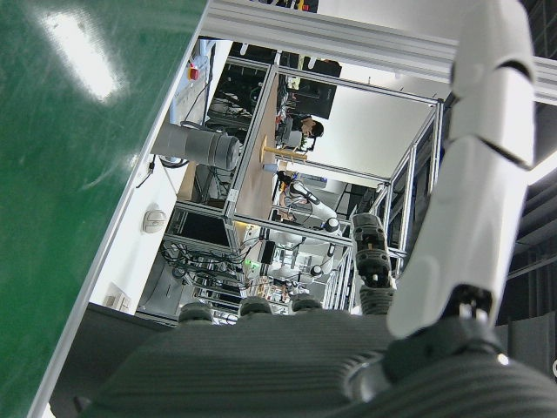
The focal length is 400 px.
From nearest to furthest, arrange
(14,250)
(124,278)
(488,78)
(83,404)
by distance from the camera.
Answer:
(488,78), (14,250), (83,404), (124,278)

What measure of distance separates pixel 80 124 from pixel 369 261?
156mm

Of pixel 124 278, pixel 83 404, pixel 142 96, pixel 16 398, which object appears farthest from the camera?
pixel 124 278

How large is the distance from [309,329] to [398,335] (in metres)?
0.021

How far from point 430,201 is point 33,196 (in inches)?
6.66

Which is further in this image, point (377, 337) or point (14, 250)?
point (14, 250)

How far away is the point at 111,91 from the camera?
21.8 centimetres

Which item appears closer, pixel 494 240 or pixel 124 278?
pixel 494 240

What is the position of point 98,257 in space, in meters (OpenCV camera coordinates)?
(-0.114, 0.029, 0.254)

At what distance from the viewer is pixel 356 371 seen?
0.232 feet

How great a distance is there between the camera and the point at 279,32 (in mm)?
588

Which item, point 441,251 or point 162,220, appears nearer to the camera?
point 441,251

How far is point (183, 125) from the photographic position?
0.908 meters

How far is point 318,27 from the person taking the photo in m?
0.587

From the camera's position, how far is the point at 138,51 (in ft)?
0.780

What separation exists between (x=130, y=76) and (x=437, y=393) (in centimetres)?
23.4

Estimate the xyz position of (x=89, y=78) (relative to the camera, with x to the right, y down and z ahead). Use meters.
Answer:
(-0.091, -0.064, 0.193)

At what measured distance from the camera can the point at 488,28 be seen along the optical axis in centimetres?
7.1

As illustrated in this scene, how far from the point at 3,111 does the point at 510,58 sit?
157 millimetres

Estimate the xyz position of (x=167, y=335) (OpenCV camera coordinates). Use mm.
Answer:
(-25, 27, 89)

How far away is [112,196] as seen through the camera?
0.253 metres

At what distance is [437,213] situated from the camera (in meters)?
0.063
